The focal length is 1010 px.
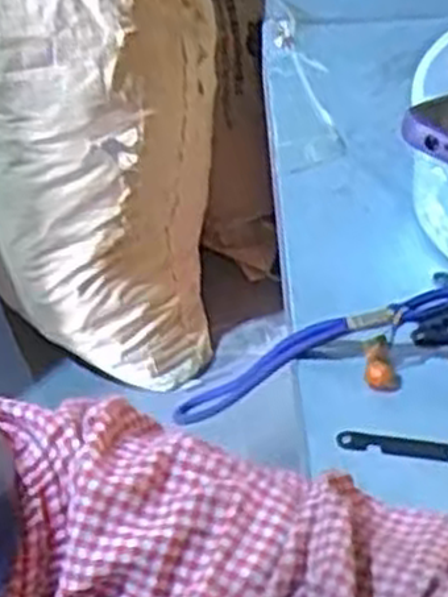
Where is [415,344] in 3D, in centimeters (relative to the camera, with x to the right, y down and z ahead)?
(8.8, 2.1, 46.2)

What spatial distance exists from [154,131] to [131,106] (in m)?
0.057

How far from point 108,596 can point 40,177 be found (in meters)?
1.012

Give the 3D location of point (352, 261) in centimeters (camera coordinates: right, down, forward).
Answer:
(6.6, -1.9, 52.1)

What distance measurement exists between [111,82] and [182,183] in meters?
0.197

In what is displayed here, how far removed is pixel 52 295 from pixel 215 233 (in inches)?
14.37

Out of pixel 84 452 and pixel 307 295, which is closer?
pixel 84 452

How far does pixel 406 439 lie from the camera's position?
16.79 inches

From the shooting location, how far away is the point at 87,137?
4.052 ft

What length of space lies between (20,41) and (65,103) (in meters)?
0.085

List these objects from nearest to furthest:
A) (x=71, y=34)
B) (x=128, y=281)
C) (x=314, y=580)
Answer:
(x=314, y=580) → (x=71, y=34) → (x=128, y=281)

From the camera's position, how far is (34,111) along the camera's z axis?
1210mm

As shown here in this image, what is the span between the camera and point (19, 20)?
1132mm

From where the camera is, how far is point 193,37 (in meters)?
1.262

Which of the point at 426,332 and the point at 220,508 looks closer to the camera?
the point at 220,508

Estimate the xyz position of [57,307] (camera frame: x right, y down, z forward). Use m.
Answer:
(-0.228, 0.013, 1.394)

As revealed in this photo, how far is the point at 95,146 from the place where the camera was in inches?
49.21

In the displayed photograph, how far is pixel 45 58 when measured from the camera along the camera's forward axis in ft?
3.795

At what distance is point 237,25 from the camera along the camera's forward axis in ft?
5.247

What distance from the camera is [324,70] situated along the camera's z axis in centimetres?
61.2

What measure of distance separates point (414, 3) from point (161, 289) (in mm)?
828

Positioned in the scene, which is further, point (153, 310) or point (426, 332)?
point (153, 310)

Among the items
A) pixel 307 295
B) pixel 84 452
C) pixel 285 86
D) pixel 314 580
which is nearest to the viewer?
pixel 314 580
